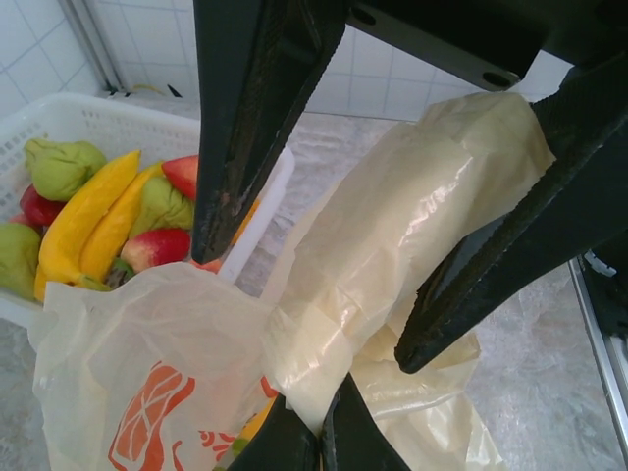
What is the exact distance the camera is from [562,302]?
0.42m

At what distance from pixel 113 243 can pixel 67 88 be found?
376 millimetres

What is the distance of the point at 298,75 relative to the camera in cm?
10.3

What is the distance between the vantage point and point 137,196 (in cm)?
44.3

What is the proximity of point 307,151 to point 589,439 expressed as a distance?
45.9 centimetres

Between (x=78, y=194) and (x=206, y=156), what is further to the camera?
(x=78, y=194)

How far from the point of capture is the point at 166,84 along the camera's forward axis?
72.3 cm

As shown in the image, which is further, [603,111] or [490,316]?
[490,316]

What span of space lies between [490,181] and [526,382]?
35.9cm

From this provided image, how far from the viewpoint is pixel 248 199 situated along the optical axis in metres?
0.10

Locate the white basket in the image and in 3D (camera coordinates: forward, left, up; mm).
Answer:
(59,113), at (480, 320, 157)

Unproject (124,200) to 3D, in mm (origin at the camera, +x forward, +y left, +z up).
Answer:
(438, 216, 42)

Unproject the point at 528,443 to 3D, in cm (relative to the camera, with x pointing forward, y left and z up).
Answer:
(33.4, -18.9, -18.0)

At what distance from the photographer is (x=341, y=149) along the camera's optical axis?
0.57 meters

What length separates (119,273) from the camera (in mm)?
410

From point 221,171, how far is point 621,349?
1.539ft

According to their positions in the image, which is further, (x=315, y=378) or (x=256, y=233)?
(x=256, y=233)

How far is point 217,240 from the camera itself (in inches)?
3.57
